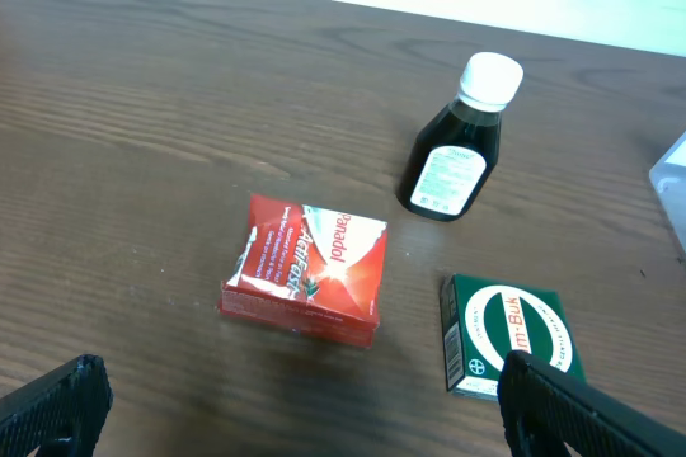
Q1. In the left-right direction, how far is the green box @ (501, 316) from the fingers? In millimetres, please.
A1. 112 mm to the right.

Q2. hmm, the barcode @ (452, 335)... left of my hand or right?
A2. I'd say right.

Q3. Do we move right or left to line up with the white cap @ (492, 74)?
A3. Should be right.

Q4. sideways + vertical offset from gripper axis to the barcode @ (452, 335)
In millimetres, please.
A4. To line the gripper up with the barcode @ (452, 335) in its own frame, it should move 87 mm to the right and 78 mm down.

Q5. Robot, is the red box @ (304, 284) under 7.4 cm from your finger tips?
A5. No.

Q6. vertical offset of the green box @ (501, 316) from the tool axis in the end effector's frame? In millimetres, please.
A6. The gripper's vertical error to the green box @ (501, 316), expressed in its own frame, is 67 mm down.

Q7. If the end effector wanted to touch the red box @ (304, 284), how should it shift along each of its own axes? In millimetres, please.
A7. The fingertips will meet the red box @ (304, 284) after a gripper-frame move of 6 mm to the right, 50 mm down and 111 mm forward.

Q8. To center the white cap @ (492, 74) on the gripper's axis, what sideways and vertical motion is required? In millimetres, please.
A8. It's 110 mm to the right and 49 mm up in the gripper's frame.

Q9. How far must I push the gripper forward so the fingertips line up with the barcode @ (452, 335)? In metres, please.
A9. 0.105 m from the fingertips.

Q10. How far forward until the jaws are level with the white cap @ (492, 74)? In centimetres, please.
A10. Approximately 17.1 cm.

